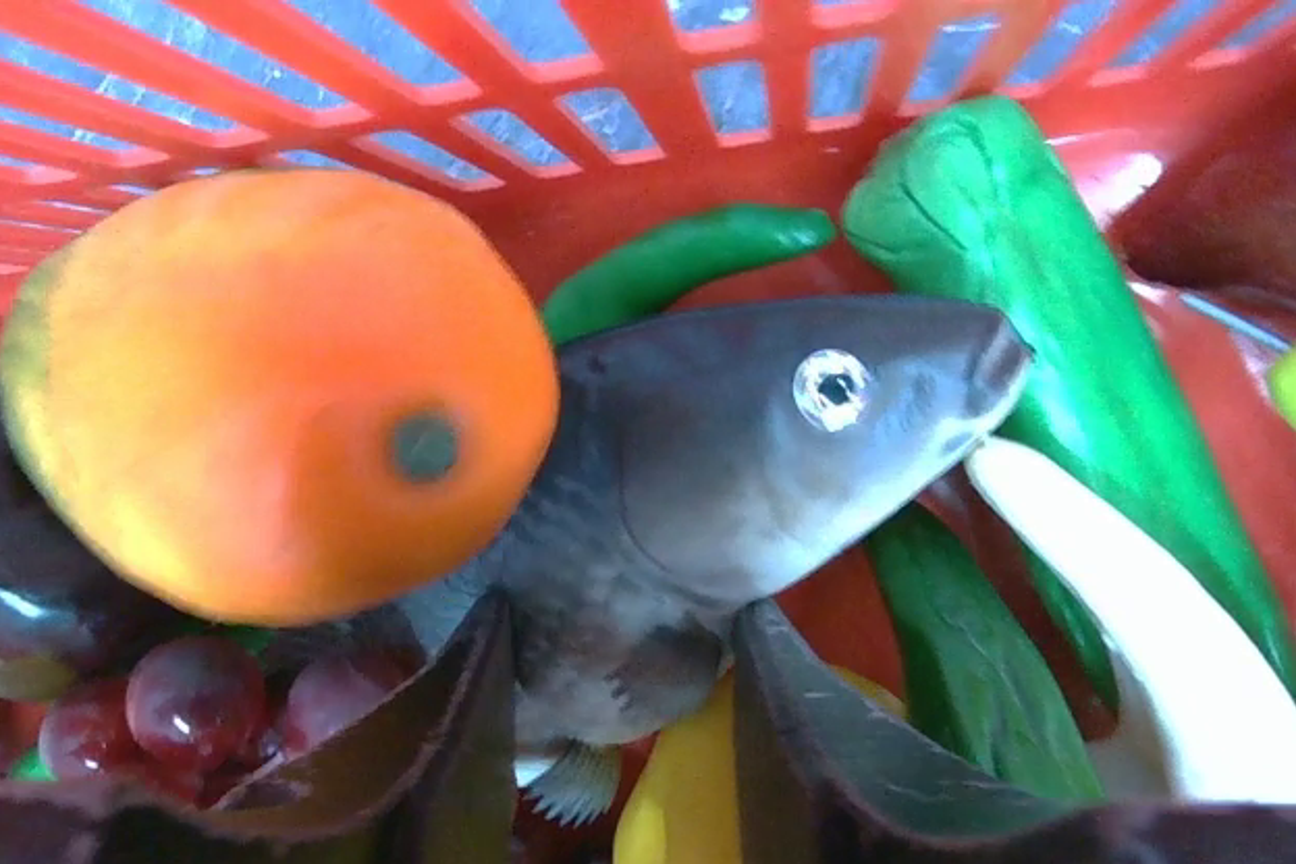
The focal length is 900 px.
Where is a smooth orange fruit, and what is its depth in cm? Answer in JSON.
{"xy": [281, 320], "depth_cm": 9.9}
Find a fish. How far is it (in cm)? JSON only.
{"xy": [765, 420], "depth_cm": 12.6}
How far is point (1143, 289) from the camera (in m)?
0.160
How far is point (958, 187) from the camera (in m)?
0.131
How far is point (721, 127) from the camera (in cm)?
13.9
